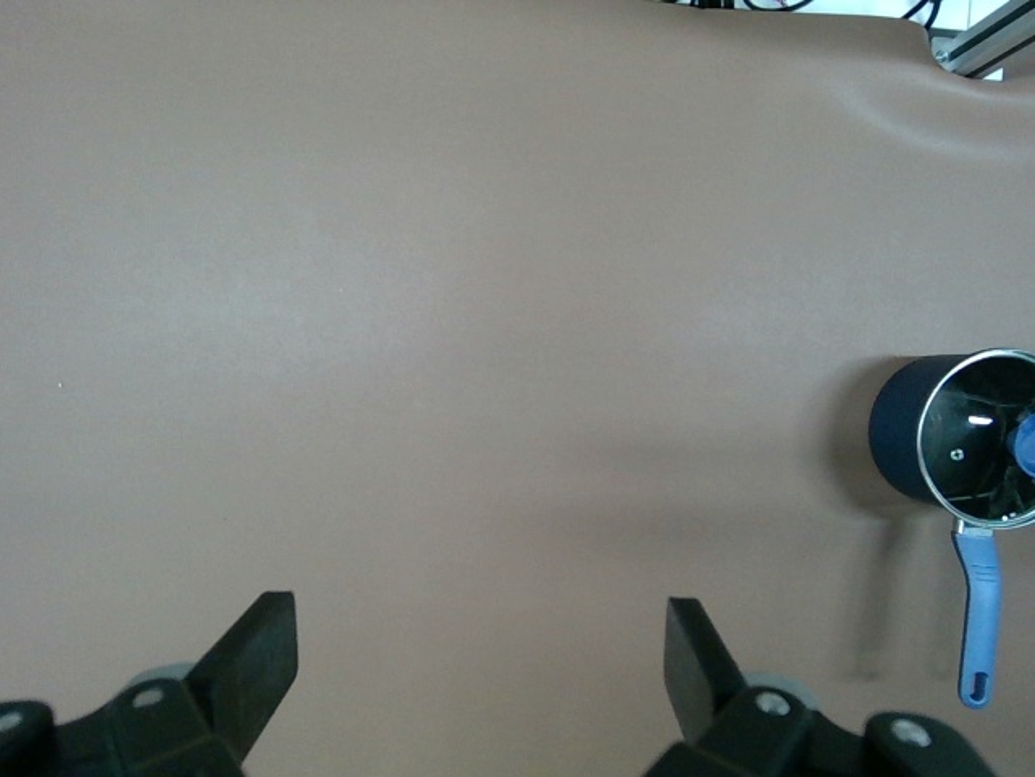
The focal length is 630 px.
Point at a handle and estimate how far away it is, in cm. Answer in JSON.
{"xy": [975, 543], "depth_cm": 60.8}
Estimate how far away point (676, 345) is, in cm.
65.5
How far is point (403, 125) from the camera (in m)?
0.627
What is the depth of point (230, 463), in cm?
63.0
